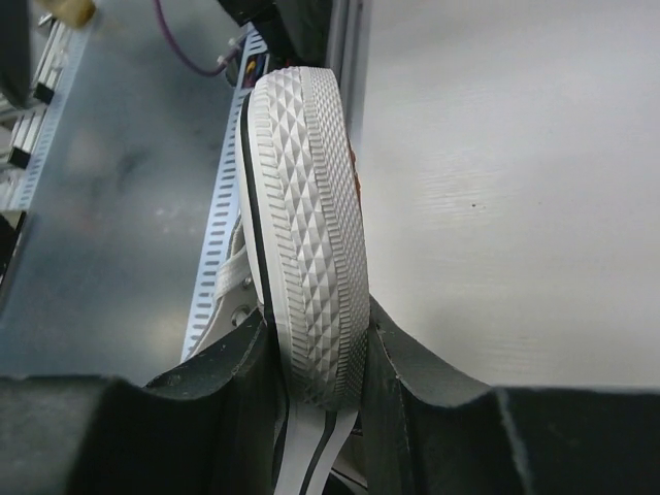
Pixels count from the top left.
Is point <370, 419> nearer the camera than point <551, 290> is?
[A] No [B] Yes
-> [B] Yes
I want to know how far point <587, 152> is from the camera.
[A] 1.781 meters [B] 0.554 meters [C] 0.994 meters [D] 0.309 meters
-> [D] 0.309 meters
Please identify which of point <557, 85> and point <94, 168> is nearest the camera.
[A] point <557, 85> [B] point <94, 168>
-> [A] point <557, 85>
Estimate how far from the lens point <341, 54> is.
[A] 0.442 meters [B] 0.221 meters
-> [A] 0.442 meters
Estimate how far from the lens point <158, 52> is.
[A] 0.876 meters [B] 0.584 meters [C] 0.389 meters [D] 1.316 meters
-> [B] 0.584 meters
